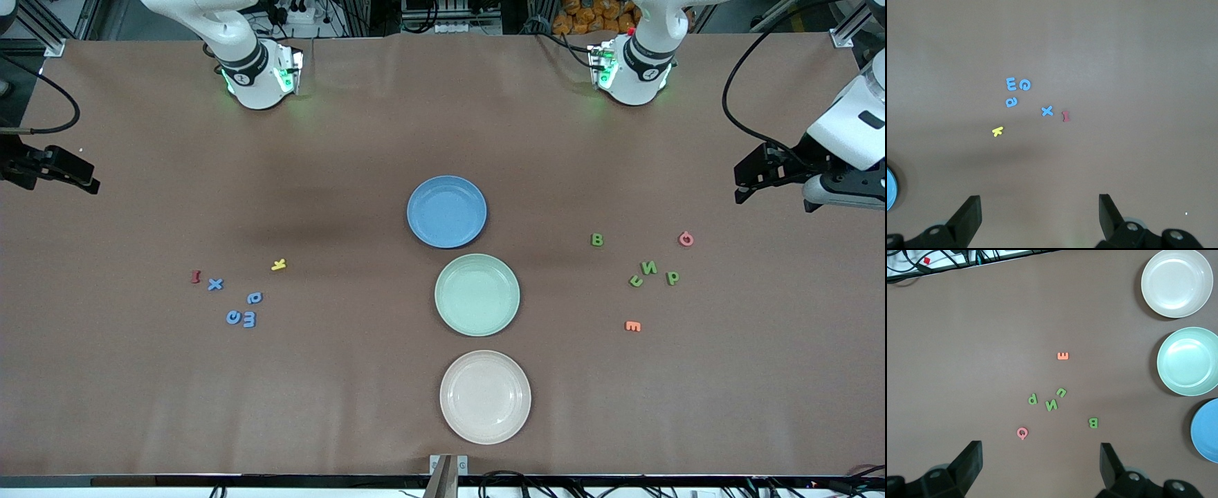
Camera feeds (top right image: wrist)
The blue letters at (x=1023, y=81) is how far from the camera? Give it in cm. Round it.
Maybe 58 cm.
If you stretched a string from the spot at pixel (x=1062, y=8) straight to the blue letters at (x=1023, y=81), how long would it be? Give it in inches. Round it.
Around 9 in.
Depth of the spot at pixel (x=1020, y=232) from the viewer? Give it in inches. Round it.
I'd estimate 26 in.
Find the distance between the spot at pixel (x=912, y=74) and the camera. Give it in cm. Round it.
Maybe 57 cm.
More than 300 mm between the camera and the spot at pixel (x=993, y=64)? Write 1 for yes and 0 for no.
1
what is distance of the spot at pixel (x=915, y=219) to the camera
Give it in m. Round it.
Looks like 0.64 m.
